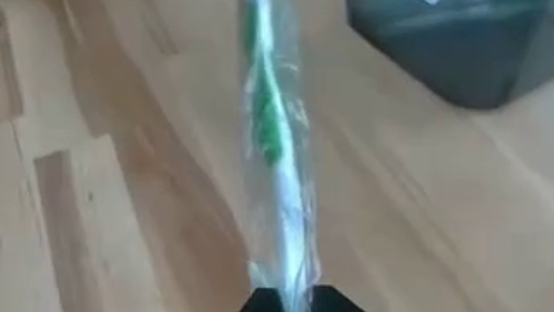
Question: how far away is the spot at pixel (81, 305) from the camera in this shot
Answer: 239mm

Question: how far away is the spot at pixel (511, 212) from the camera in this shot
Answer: 256mm

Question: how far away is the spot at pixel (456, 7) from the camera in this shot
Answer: 266mm

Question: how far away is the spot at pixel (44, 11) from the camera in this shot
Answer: 400mm

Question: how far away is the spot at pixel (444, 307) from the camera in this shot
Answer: 227mm

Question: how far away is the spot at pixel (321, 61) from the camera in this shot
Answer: 339mm

